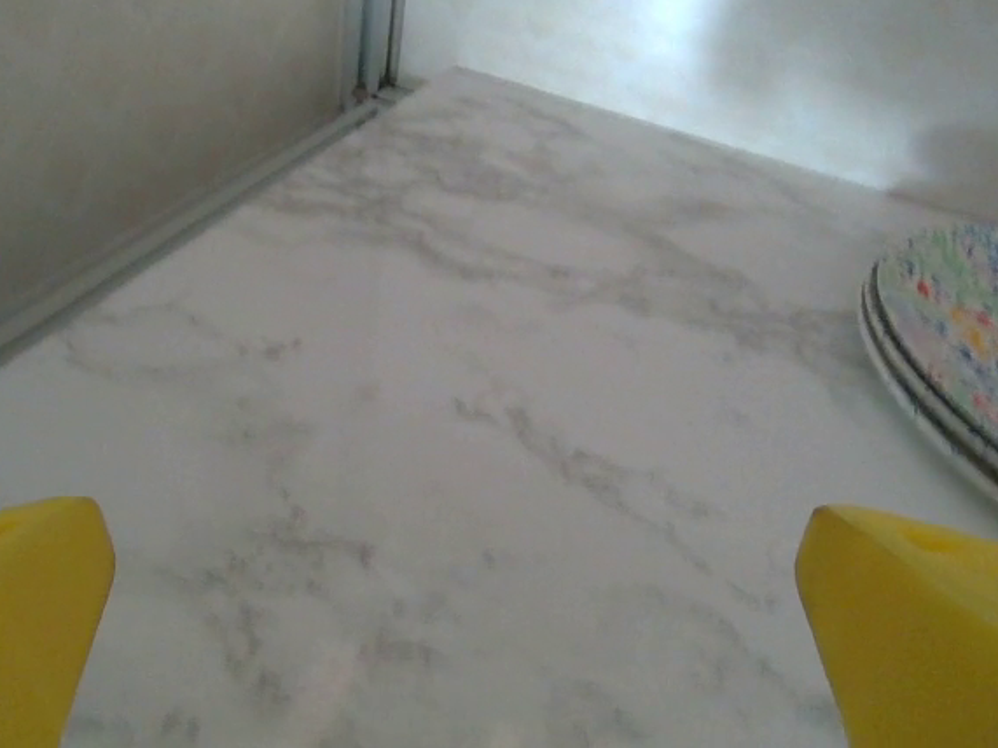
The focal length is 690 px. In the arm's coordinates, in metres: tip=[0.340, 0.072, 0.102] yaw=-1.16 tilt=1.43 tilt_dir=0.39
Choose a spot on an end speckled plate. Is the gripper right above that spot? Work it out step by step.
End speckled plate: pixel (944, 283)
Where the gripper would land: below the image
Offset right in the image ≈ 0.250 m
Offset up in the image ≈ 0.221 m
Image right, in the arm's axes = (cos(yaw), sin(yaw)) = (cos(-1.16), sin(-1.16)) = (0.399, -0.917)
Image up, in the arm's axes = (-sin(yaw), cos(yaw)) = (0.917, 0.399)
Move = offset right × image right + offset up × image up = 0.250 × (0.399, -0.917) + 0.221 × (0.917, 0.399) = (0.302, -0.141) m
New position = tip + move = (0.340, 0.072) + (0.302, -0.141) = (0.642, -0.069) m
Distance to move = √(0.302² + (-0.141)²) = 0.333 m
Lined up (within 0.02 m)? 0.333 ≥ 0.02, so no
